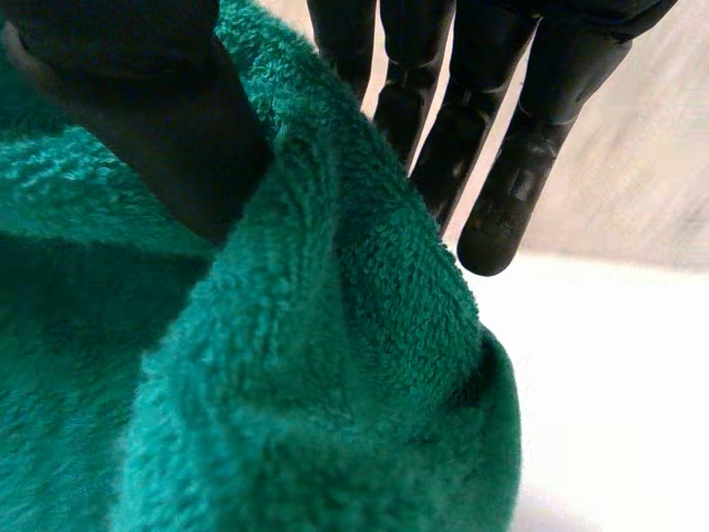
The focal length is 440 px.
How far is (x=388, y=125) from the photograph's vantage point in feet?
0.454

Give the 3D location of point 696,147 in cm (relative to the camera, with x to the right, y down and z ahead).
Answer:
(36.2, -12.0, 45.2)

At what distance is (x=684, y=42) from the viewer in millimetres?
438

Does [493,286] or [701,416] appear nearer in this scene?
[701,416]

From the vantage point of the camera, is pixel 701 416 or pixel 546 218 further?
pixel 546 218

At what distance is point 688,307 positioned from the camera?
0.473 metres

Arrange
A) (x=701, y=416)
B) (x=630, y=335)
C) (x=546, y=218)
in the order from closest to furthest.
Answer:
(x=701, y=416) → (x=630, y=335) → (x=546, y=218)

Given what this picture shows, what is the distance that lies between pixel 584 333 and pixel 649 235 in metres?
0.176

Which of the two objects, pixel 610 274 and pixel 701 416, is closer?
pixel 701 416

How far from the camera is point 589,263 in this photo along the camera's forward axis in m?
0.534

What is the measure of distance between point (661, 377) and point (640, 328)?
0.102 m

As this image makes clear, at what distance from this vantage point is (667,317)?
0.446 meters

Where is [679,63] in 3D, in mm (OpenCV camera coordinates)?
(337, -204, 444)

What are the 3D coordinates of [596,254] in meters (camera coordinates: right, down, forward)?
(0.299, -0.010, 0.528)

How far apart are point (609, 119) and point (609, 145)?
0.029m

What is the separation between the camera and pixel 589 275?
21.16 inches

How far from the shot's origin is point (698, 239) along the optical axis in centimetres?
47.0

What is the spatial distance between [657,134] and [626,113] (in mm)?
39

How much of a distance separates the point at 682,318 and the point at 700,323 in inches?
0.57

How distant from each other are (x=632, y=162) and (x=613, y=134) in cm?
3.8

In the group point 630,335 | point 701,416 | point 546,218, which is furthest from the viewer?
point 546,218

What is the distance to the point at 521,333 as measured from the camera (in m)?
0.415

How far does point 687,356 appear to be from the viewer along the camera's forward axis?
364mm
